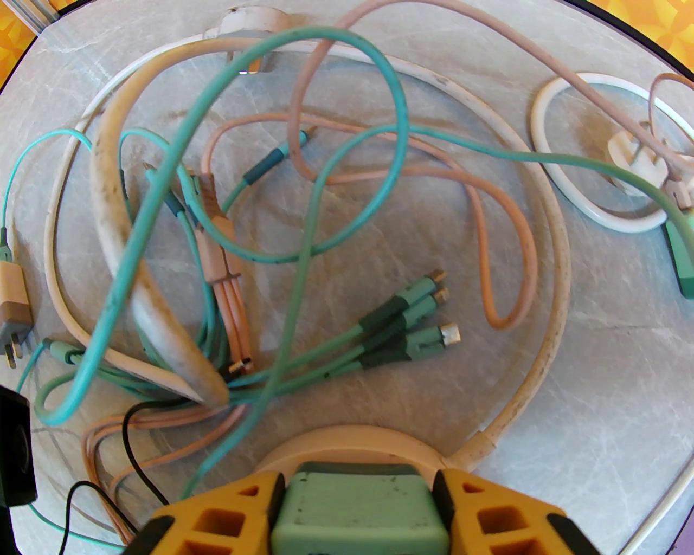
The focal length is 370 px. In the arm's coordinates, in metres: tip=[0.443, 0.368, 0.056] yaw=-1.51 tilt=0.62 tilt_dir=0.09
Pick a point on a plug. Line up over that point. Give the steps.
Plug: at (627, 153)
Where the gripper would land: (357, 478)
Error right in the picture ≈ 0.126 m
Error up in the picture ≈ 0.117 m
Picture right, in the arm's axes = (cos(yaw), sin(yaw)) = (cos(-1.51), sin(-1.51)) = (0.061, -0.998)
Picture up, in the arm's axes = (-sin(yaw), cos(yaw)) = (0.998, 0.061)
Move = error right × picture right + error up × picture up = 0.126 × (0.061, -0.998) + 0.117 × (0.998, 0.061) = (0.124, -0.119) m
Goal = tip + move = (0.443, 0.368) + (0.124, -0.119) = (0.567, 0.249) m
Distance to move = √(0.124² + (-0.119)²) = 0.172 m
Lined up before the move (within 0.02 m)? 0.172 ≥ 0.02, so no
